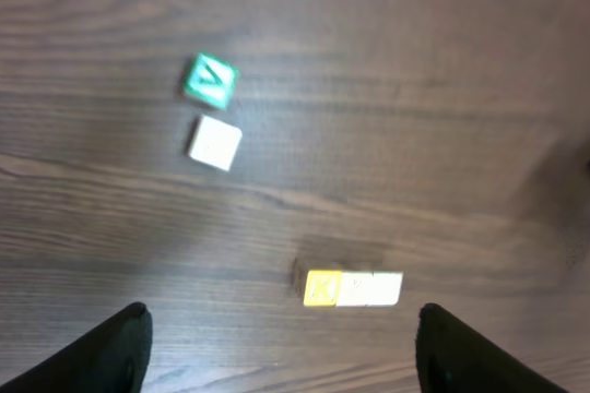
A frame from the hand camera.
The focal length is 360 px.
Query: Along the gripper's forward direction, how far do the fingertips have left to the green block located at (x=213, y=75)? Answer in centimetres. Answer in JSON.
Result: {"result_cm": 18.1}
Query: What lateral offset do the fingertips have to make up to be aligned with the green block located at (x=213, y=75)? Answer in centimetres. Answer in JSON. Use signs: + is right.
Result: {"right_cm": -4.4}
